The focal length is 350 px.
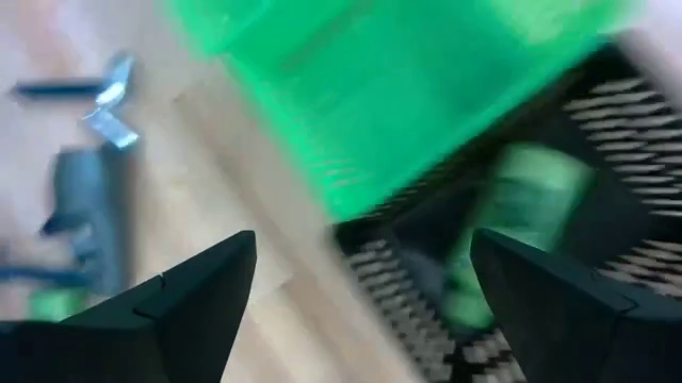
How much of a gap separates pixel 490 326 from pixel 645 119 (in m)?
0.125

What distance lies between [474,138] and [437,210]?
0.056 meters

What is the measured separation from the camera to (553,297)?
7.3 cm

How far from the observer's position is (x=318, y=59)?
223 millimetres

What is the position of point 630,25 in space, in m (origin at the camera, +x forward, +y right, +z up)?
(0.184, 0.156, 0.089)

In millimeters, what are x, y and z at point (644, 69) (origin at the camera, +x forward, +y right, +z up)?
(142, 126, 50)

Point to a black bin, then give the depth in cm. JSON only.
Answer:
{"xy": [597, 160], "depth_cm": 18.7}

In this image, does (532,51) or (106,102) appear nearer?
(532,51)

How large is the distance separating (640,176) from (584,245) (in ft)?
0.144

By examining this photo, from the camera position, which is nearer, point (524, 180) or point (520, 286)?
point (520, 286)

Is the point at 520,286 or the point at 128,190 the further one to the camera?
the point at 128,190

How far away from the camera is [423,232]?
0.209m

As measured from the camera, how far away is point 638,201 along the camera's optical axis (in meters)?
0.181

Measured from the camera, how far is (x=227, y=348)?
8.6cm

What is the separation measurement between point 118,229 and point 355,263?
0.555 ft

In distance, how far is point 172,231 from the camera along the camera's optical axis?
0.831ft

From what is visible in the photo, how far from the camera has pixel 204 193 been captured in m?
0.247

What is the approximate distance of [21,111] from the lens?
28.6cm

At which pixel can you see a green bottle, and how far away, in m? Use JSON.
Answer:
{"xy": [512, 225], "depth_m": 0.174}
